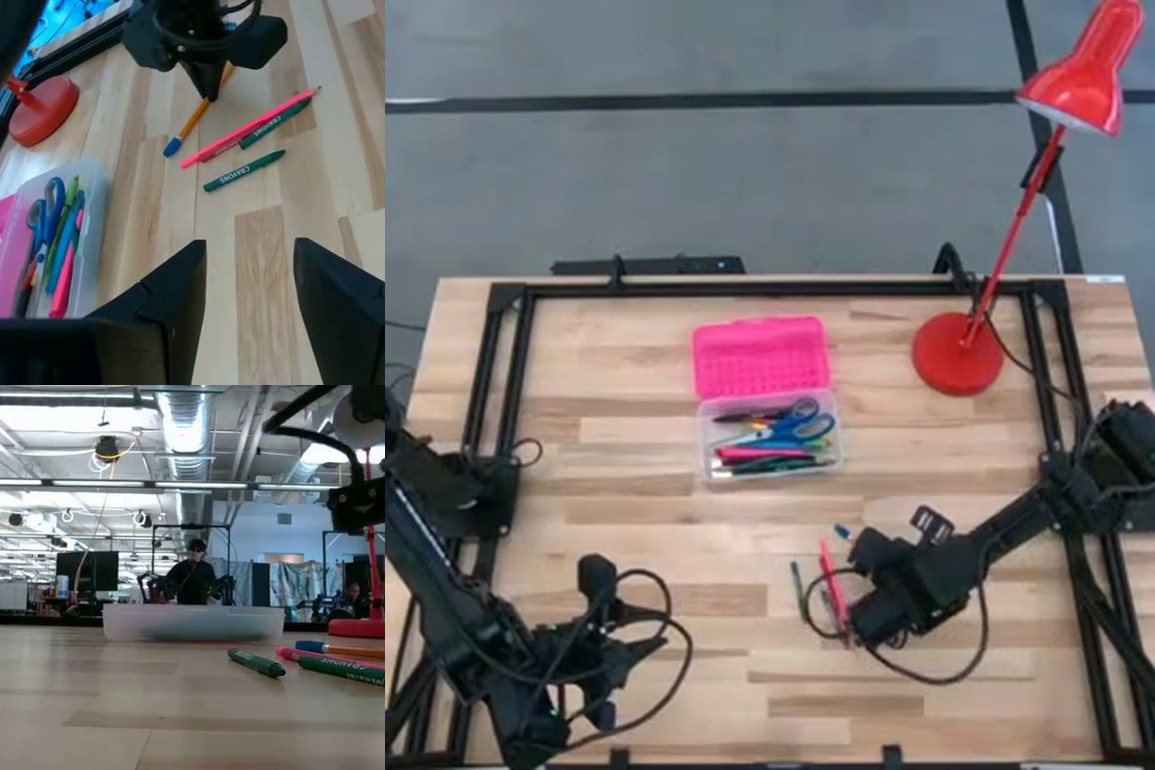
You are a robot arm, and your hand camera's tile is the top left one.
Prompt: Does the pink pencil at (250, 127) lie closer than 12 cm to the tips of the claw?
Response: no

